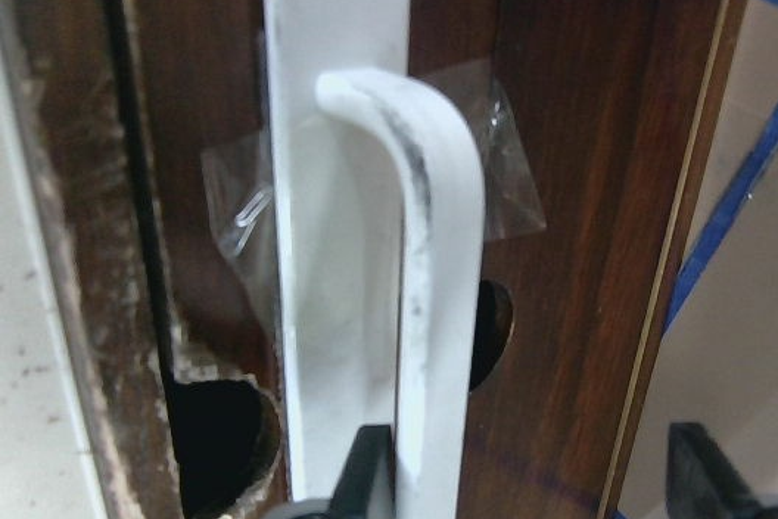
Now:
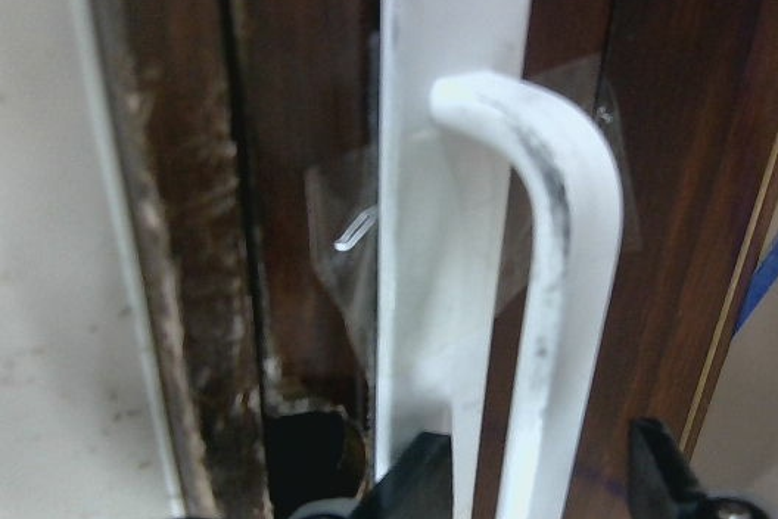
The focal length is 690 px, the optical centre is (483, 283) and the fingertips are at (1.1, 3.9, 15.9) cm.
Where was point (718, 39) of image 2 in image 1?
[612, 51]
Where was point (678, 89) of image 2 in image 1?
[574, 94]
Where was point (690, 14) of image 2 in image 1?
[579, 27]
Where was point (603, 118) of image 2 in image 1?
[497, 115]
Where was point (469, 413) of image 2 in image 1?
[380, 387]
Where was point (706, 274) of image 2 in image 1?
[625, 274]
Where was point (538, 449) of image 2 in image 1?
[424, 404]
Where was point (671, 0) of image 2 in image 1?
[557, 14]
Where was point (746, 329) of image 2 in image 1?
[673, 328]
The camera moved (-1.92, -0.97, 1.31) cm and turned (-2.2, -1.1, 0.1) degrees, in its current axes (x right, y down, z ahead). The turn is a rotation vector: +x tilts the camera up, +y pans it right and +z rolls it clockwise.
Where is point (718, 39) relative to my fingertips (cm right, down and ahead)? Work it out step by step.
Same point in image 1: (612, 51)
Lens distortion: small
Without the rotation = (612, 51) rotated by (2.2, 1.1, -0.1) degrees = (627, 20)
Parallax in x = 627 − 718 = -91 px
Pixels from centre = 627 − 483 = 144 px
Depth = (focal length × move right − pixels from centre × move ahead) / parallax = (690 × (-1.92) − 144 × 1.31) / (-91) = (-1324.8 − 188.64) / (-91) = -1513.44 / (-91) = 16.6 cm
Right of the camera = (x − centre x) × depth / focal length = (718 − 483) × 16.6 / 690 = 5.7 cm
Down from the camera = (y − centre y) × depth / focal length = (39 − 283) × 16.6 / 690 = -5.9 cm
Offset = (right, down, depth) − fingertips = (5.7, -5.9, 16.6) − (1.1, 3.9, 15.9) = (4.6, -9.8, 0.7) cm
Would the fingertips close on that exact spot? no
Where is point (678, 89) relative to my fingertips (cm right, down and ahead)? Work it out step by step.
Same point in image 1: (574, 94)
Lens distortion: small
Without the rotation = (574, 94) rotated by (2.2, 1.1, -0.1) degrees = (588, 64)
Parallax in x = 588 − 678 = -90 px
Pixels from centre = 588 − 483 = 105 px
Depth = (focal length × move right − pixels from centre × move ahead) / parallax = (690 × (-1.92) − 105 × 1.31) / (-90) = (-1324.8 − 137.55) / (-90) = -1462.35 / (-90) = 16.2 cm
Right of the camera = (x − centre x) × depth / focal length = (678 − 483) × 16.2 / 690 = 4.6 cm
Down from the camera = (y − centre y) × depth / focal length = (89 − 283) × 16.2 / 690 = -4.6 cm
Offset = (right, down, depth) − fingertips = (4.6, -4.6, 16.2) − (1.1, 3.9, 15.9) = (3.5, -8.5, 0.3) cm
Would the fingertips close on that exact spot? no
